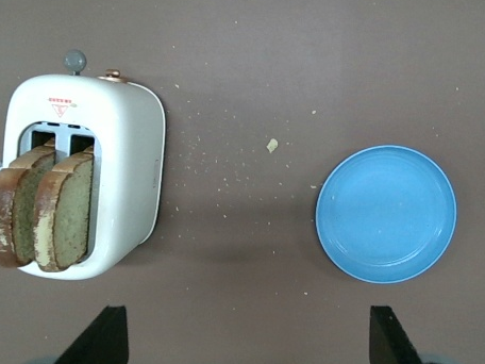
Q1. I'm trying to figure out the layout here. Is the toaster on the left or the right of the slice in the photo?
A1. right

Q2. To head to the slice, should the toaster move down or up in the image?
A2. down

